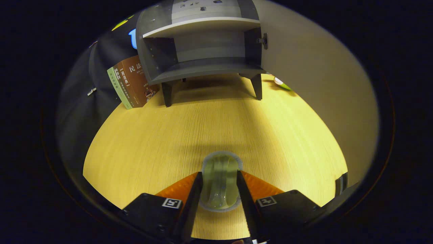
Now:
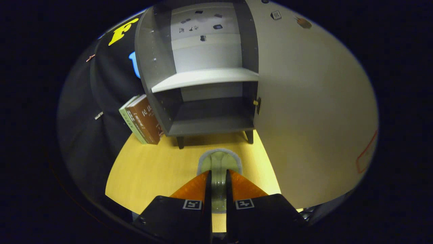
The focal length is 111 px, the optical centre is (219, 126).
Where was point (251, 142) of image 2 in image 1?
[259, 98]
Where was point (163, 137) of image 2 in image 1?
[151, 99]
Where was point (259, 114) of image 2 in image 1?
[268, 49]
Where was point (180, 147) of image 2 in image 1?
[167, 105]
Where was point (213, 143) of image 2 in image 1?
[210, 98]
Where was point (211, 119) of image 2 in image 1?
[208, 66]
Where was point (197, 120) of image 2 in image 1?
[191, 68]
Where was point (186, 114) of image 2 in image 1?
[179, 67]
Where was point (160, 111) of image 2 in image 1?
[147, 55]
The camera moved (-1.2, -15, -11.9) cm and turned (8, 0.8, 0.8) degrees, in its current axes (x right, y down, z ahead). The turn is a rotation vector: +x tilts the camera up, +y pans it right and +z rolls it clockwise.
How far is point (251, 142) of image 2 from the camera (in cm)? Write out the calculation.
In image 1: (259, 98)
Lens distortion: too large to triangulate
Depth ≈ 49.3 cm
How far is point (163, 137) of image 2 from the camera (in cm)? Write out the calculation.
In image 1: (151, 99)
Lens distortion: too large to triangulate
Depth ≈ 57.1 cm
